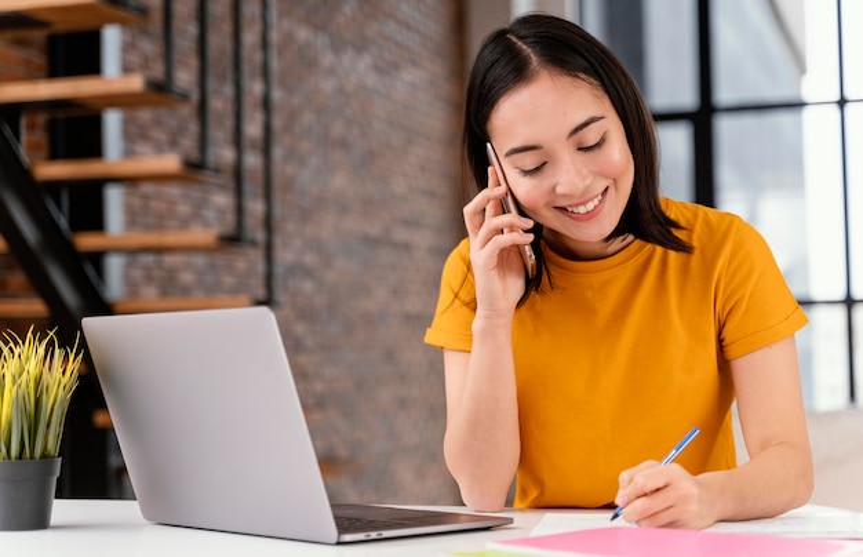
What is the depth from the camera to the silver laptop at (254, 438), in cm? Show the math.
Opposite edges: (82, 323), (509, 521)
Real size across the line of sight: about 38.9 cm
Size in pixels = sqrt((509 - 82)^2 + (521 - 323)^2) = 471 px
Focal length: about 1880 px
Distance = focal length * real size / size in pixels = 1880 * 38.9 / 471 = 155.3 cm
